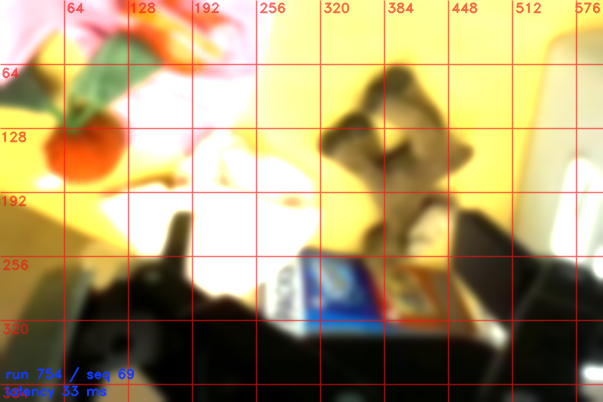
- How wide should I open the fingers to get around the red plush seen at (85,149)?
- 2.3in
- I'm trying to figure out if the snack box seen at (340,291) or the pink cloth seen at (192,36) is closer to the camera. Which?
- The pink cloth
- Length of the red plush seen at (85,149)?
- 3.3in
